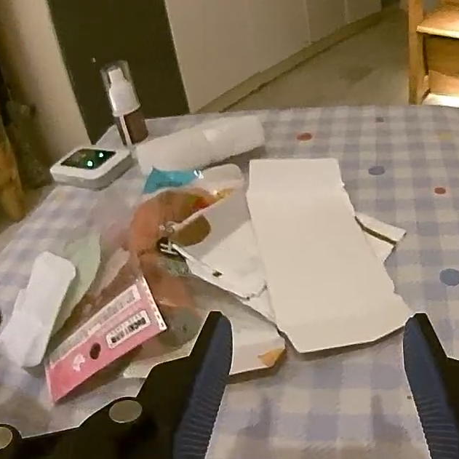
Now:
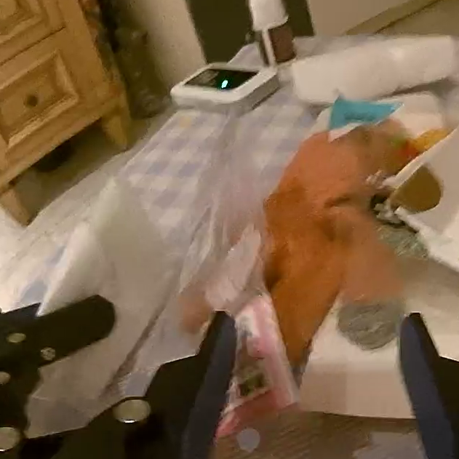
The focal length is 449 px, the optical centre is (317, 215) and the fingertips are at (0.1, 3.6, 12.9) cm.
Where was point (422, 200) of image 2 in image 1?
[191, 238]
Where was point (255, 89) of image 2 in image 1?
[113, 166]
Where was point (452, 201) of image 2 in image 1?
[214, 238]
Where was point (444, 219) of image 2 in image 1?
[204, 250]
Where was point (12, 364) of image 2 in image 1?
out of view
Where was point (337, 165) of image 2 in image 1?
[146, 219]
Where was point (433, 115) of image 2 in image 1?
[234, 178]
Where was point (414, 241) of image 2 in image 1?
[183, 265]
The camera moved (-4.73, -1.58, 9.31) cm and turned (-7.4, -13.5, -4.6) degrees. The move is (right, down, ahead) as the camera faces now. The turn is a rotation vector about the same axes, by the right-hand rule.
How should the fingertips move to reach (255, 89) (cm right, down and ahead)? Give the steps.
In image 1: (113, 166)
Lens distortion: too large to triangulate
Depth by eye ≈ 34.1 cm
Right of the camera ≈ -4.8 cm
Down from the camera ≈ -9.9 cm
From the fingertips = (right, down, depth) − fingertips = (-4.8, -9.9, 34.1) − (0.1, 3.6, 12.9) = (-4.9, -13.5, 21.2) cm
Is that point where the fingertips would close? no
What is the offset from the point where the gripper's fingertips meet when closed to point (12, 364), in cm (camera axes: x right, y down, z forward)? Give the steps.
In image 1: out of view, so can't triangulate
Depth by eye ≈ 11.7 cm
Right of the camera ≈ -10.1 cm
Down from the camera ≈ 4.9 cm
From the fingertips = (right, down, depth) − fingertips = (-10.1, 4.9, 11.7) − (0.1, 3.6, 12.9) = (-10.2, 1.3, -1.2) cm
Is that point where the fingertips would close? no
